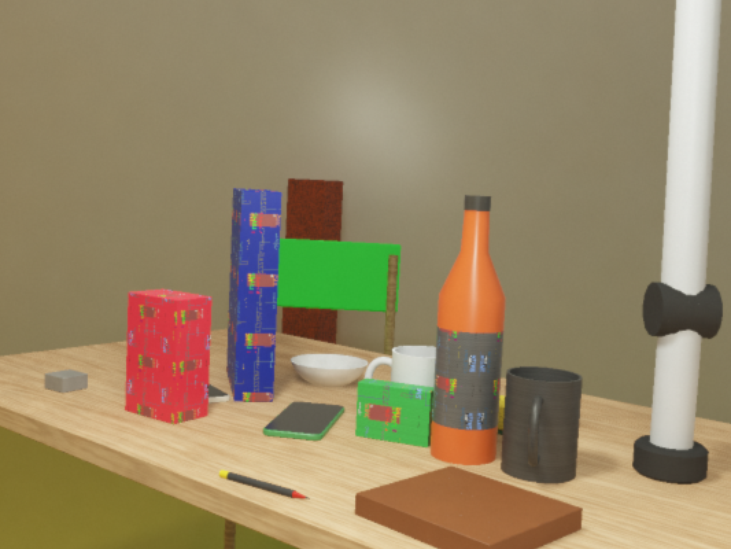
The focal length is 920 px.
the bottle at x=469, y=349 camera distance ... 1.027 m
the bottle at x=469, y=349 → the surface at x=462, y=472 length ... 0.146 m
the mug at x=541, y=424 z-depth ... 0.985 m
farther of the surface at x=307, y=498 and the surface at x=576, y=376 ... the surface at x=576, y=376
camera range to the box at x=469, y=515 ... 0.822 m
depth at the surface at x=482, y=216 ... 1.036 m
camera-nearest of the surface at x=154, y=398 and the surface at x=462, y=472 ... the surface at x=462, y=472
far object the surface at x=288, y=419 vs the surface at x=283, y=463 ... the surface at x=288, y=419
